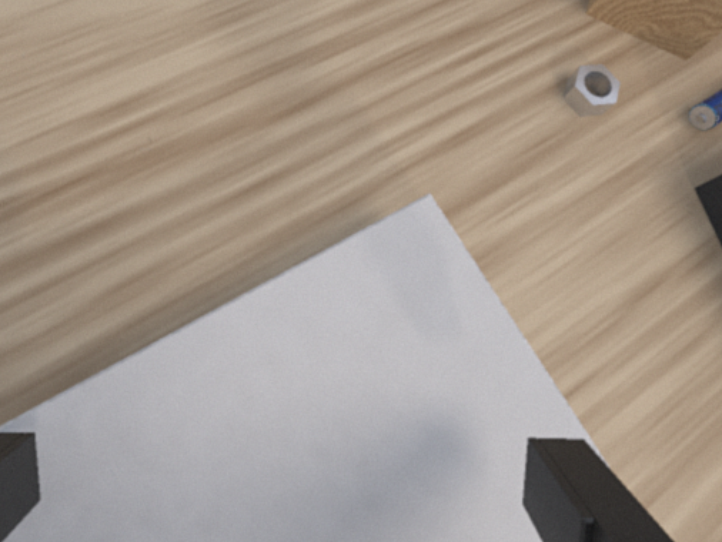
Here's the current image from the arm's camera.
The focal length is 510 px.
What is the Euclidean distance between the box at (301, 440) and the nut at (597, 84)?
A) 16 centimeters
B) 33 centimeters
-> A
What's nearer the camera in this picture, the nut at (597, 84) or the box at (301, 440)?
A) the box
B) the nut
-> A
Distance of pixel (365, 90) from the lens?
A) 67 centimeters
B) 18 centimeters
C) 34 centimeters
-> B
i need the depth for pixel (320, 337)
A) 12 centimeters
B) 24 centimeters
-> A
